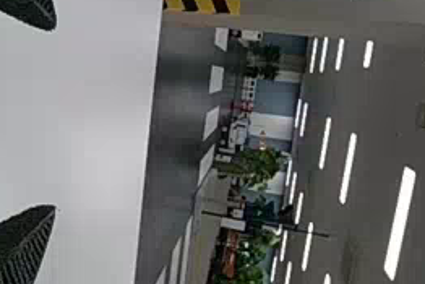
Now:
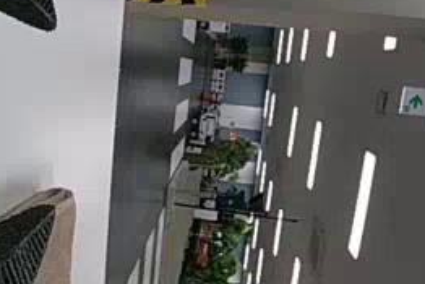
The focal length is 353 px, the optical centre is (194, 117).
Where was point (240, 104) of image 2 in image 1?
[271, 113]
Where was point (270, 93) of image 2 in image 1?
[302, 102]
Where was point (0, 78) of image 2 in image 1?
[36, 95]
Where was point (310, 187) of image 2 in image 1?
[343, 201]
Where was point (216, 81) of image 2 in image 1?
[247, 90]
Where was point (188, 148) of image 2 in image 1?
[218, 156]
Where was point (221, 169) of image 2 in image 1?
[250, 179]
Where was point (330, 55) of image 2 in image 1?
[366, 66]
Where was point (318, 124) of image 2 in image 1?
[353, 136]
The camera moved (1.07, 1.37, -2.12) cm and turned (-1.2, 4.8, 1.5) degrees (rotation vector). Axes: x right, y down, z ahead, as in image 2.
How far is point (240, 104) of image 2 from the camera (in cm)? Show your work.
In image 1: (271, 113)
Lens distortion: small
With the camera's turn undone = (271, 113) rotated by (1.2, -4.8, -1.5) degrees = (240, 104)
Parallax in x = 240 - 240 = 0 px, too small to triangulate
Depth by eye ~ 1211.1 cm
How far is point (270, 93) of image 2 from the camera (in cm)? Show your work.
In image 1: (302, 102)
Lens distortion: small
With the camera's turn undone = (302, 102) rotated by (1.2, -4.8, -1.5) degrees = (270, 93)
Parallax in x = 270 - 270 = 0 px, too small to triangulate
Depth by eye ~ 1167.9 cm
